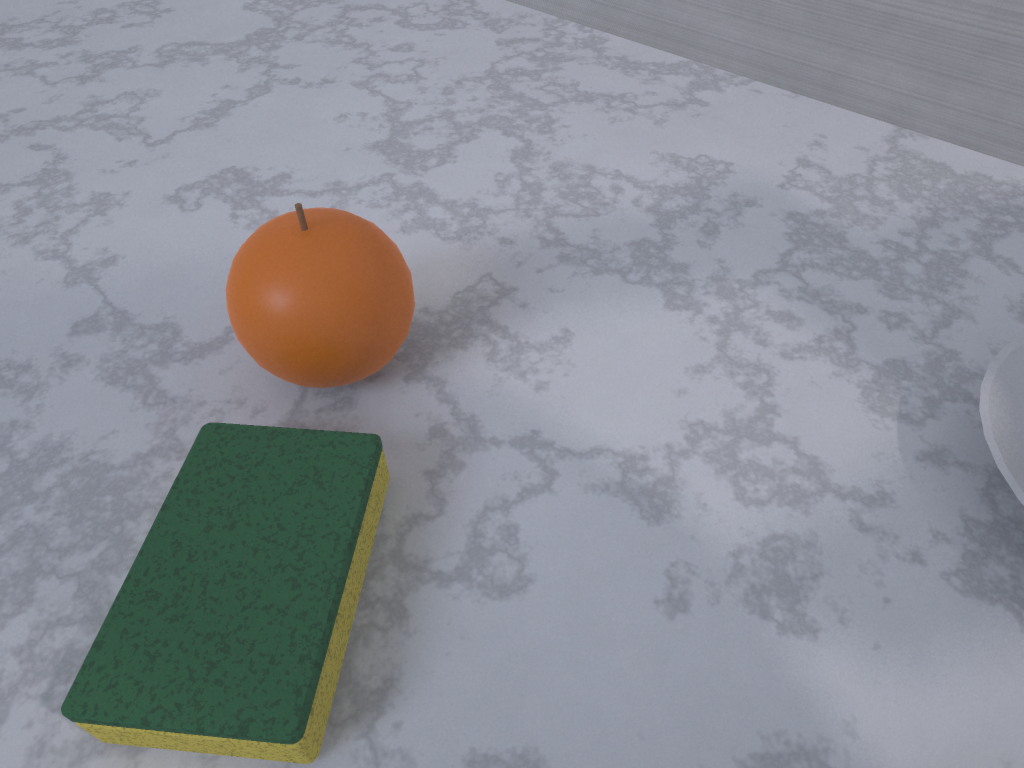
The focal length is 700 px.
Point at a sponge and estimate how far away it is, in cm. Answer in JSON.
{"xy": [239, 598], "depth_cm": 20.5}
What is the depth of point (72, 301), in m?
0.33
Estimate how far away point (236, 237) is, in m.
0.37
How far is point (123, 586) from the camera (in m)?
0.21
